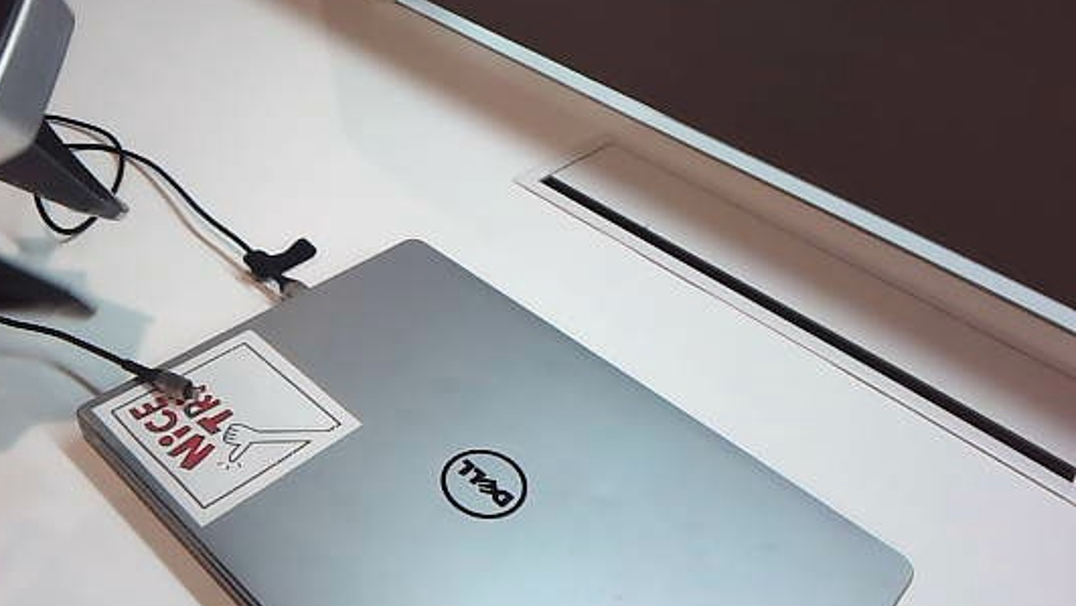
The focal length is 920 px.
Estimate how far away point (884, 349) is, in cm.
56.4
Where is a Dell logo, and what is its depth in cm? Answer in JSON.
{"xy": [483, 483], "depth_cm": 42.5}
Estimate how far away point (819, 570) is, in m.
0.408
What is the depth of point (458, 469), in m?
0.430
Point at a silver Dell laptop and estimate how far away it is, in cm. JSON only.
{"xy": [592, 584], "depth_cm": 38.9}
